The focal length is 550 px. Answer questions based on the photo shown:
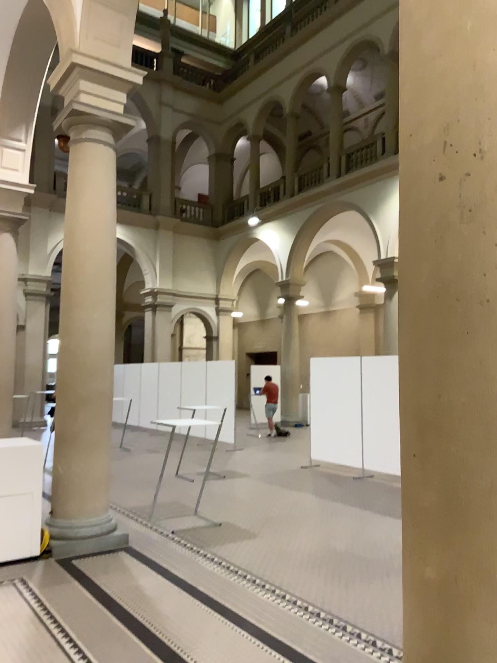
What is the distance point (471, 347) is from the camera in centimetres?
176

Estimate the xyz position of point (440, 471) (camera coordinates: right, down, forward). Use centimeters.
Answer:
(64, 49, 184)

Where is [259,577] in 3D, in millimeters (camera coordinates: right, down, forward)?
(88, 1954, 4273)

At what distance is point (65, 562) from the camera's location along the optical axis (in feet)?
14.9

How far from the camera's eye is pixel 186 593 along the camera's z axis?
3.98 meters

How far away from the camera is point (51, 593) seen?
12.9 feet

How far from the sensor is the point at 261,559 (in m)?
4.65

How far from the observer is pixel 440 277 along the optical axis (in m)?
1.89

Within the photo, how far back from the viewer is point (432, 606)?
183cm

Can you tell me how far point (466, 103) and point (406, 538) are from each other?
1.51m

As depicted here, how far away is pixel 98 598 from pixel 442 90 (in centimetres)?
376

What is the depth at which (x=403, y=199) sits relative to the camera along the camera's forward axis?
80.7 inches

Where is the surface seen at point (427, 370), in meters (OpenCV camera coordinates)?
(0.62, 0.16, 1.92)

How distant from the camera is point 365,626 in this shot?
3.51 metres

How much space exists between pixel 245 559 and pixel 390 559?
122 centimetres
